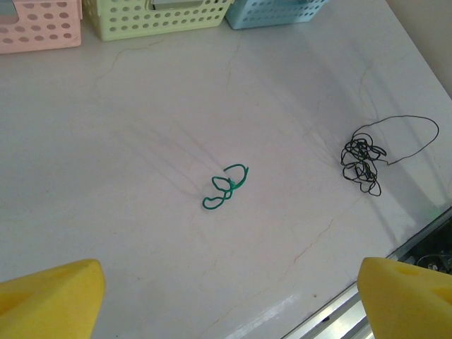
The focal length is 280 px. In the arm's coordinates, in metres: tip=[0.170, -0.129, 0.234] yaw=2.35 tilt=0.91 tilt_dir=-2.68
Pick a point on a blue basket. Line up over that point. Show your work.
Blue basket: at (245, 13)
Where the gripper would land: (150, 282)
Gap right in the picture: about 0.102 m
Gap up in the picture: about 0.385 m
Picture right, in the arm's axes = (cos(yaw), sin(yaw)) = (cos(2.35), sin(2.35)) = (-0.703, 0.711)
Picture up, in the arm's axes = (-sin(yaw), cos(yaw)) = (-0.711, -0.703)
Move = gap right * picture right + gap up * picture up = 0.102 * (-0.703, 0.711) + 0.385 * (-0.711, -0.703) = (-0.345, -0.198) m
Target = tip + move = (0.170, -0.129) + (-0.345, -0.198) = (-0.175, -0.327) m
Distance to move = sqrt((-0.345)^2 + (-0.198)^2) = 0.398 m
Already lined up (within 0.02 m)? 0.398 >= 0.02, so no
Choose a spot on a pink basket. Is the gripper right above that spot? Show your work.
Pink basket: at (47, 25)
Where the gripper would land: (150, 282)
Gap right in the picture: about -0.139 m
Gap up in the picture: about 0.255 m
Picture right, in the arm's axes = (cos(yaw), sin(yaw)) = (cos(2.35), sin(2.35)) = (-0.703, 0.711)
Picture up, in the arm's axes = (-sin(yaw), cos(yaw)) = (-0.711, -0.703)
Move = gap right * picture right + gap up * picture up = -0.139 * (-0.703, 0.711) + 0.255 * (-0.711, -0.703) = (-0.084, -0.278) m
Target = tip + move = (0.170, -0.129) + (-0.084, -0.278) = (0.086, -0.407) m
Distance to move = sqrt((-0.084)^2 + (-0.278)^2) = 0.290 m
Lined up (within 0.02 m)? 0.290 >= 0.02, so no
